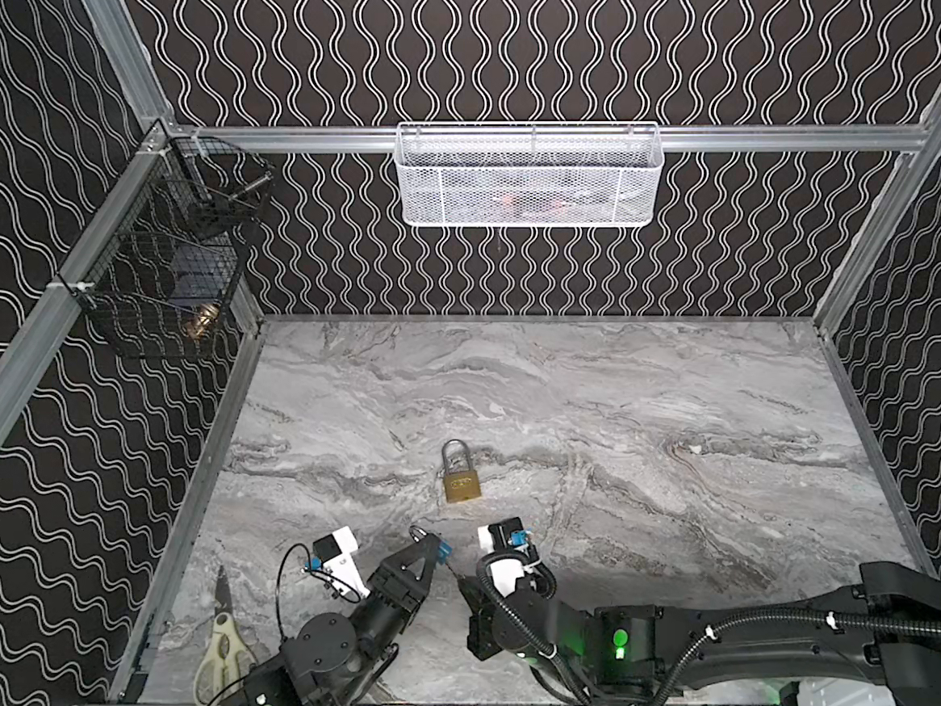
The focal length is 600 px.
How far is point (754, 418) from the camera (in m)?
1.08
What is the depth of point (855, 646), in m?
0.44
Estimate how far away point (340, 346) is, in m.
1.19
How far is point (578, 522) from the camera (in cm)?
95.5
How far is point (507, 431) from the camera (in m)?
1.07
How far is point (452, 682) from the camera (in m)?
0.81
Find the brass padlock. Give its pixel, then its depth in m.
(458, 484), 0.982 m
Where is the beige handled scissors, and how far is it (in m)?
(228, 658), 0.823 m
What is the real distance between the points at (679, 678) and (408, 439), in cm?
65.1
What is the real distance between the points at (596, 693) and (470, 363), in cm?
70.2
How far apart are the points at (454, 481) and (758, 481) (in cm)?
50.3
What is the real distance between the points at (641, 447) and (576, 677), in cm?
54.2
